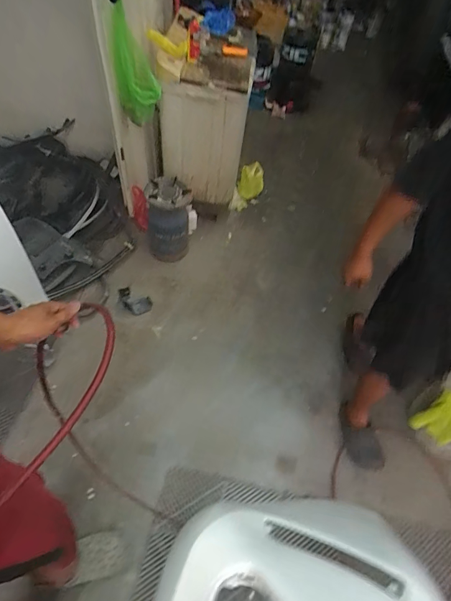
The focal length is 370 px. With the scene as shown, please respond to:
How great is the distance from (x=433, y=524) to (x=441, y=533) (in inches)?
1.25

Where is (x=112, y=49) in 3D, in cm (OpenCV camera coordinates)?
(-39.4, -87.9, 128.9)

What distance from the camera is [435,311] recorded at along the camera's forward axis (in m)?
1.075

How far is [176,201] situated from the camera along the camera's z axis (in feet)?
5.247

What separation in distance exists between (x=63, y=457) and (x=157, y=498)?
371mm

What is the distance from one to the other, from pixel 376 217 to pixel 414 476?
1062 mm

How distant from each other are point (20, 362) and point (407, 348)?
140.2 centimetres

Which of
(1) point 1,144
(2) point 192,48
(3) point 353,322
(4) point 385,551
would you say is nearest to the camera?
(4) point 385,551

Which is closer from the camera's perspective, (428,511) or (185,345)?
(428,511)

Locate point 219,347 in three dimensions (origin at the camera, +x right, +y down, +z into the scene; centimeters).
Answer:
(-2.5, 21.5, 166.5)

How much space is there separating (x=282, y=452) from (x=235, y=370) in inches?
15.57

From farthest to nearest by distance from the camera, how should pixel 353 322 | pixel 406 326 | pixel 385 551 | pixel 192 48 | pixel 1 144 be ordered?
pixel 1 144
pixel 353 322
pixel 192 48
pixel 406 326
pixel 385 551

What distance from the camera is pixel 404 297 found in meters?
1.111

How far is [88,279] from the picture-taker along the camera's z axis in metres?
1.730

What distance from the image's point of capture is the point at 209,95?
1.438 m

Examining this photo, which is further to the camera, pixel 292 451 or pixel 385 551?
pixel 292 451

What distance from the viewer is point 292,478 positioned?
129.1 centimetres

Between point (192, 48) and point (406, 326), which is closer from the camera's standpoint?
point (406, 326)

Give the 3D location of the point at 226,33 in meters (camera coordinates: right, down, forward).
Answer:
(0.003, -1.132, 1.567)

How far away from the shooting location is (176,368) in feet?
5.135

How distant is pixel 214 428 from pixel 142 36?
1524 millimetres

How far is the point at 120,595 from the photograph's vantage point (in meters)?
1.044

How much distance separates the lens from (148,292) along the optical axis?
1778 millimetres
